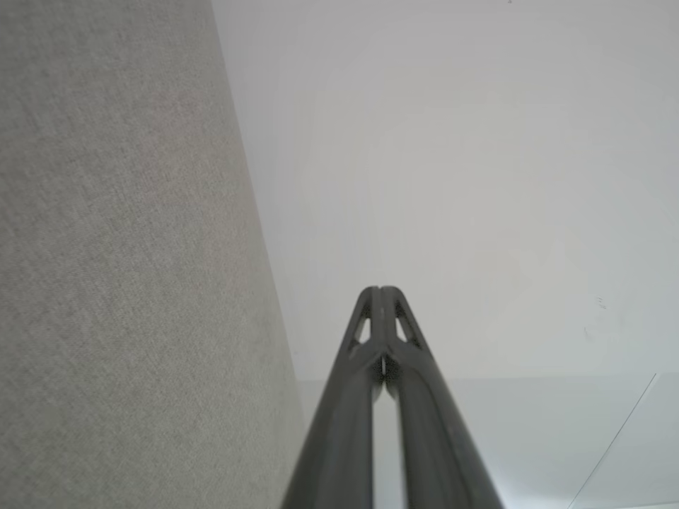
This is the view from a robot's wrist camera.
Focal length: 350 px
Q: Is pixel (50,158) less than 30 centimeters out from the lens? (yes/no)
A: yes
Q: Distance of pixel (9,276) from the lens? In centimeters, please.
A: 14.1 centimeters
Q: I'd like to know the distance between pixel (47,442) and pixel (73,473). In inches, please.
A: 0.8 inches
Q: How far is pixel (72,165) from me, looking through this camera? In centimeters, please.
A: 16.5 centimeters
